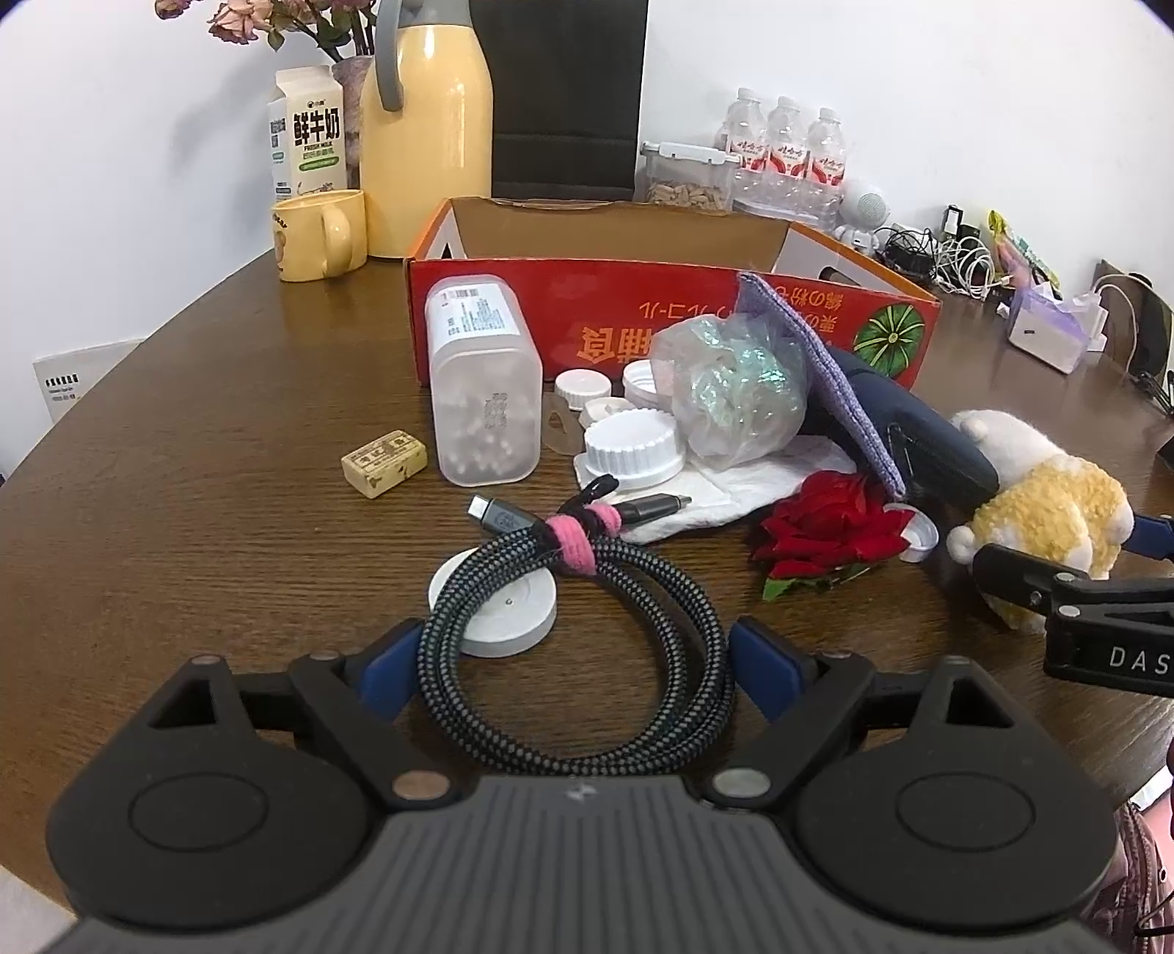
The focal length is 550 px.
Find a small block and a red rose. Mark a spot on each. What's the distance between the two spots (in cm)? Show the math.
Small block: at (384, 463), depth ~ 21.5 cm
Red rose: at (828, 529), depth ~ 17.4 cm
Difference in the image plane ~ 16.7 cm
Depth difference = 21.5 - 17.4 = 4.1 cm
Distance = sqrt(difference in the image plane**2 + depth difference**2) = sqrt(16.7**2 + 4.1**2) = 17.2 cm
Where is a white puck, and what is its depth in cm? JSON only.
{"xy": [499, 602], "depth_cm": 16.7}
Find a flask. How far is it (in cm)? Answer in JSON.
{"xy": [426, 132], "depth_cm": 42.2}
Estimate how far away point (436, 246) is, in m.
0.316
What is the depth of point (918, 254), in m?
0.669
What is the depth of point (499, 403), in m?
0.202
